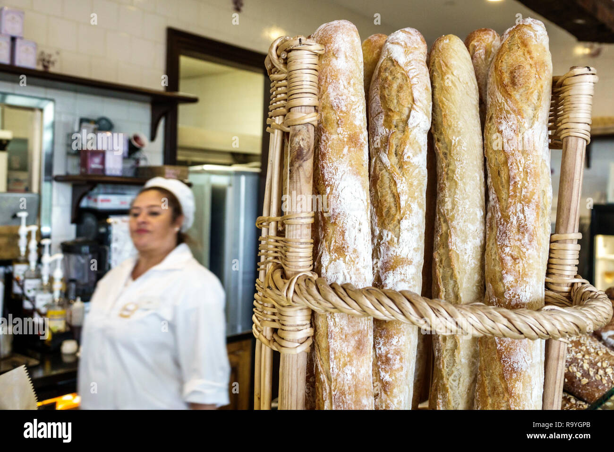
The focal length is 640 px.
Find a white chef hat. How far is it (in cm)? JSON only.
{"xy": [180, 196], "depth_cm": 208.2}
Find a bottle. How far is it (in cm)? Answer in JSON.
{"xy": [30, 275], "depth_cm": 209.8}
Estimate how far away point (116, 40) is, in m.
2.316
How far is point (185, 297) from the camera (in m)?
1.731
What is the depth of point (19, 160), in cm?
214.4
